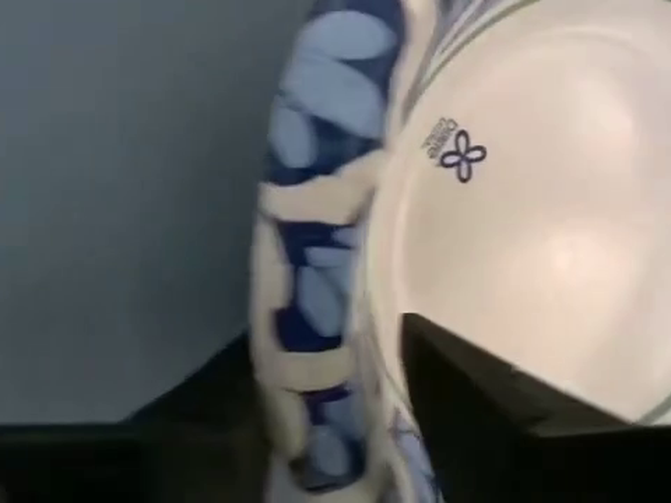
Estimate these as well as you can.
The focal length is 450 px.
How far is it from the surface at (197, 256) over to the surface at (84, 306)?
a) 1.5 cm
b) 0.3 cm
c) 0.7 cm
d) 3.1 cm
d)
How far is it from the surface at (266, 435) over to the surface at (365, 183)?
a) 9.9 cm
b) 4.7 cm
b)
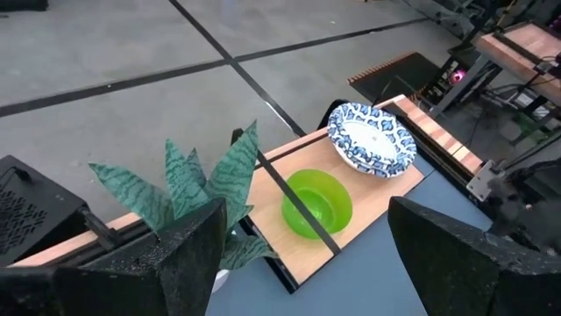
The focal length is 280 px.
How far is it from the surface at (405, 42) over to the surface at (479, 109)?
a) 151.6 cm
b) 102.6 cm
a)
How far is it from the surface at (97, 92) over to the surface at (304, 94)?
a) 152.0 cm
b) 234.1 cm
c) 360.5 cm
a)
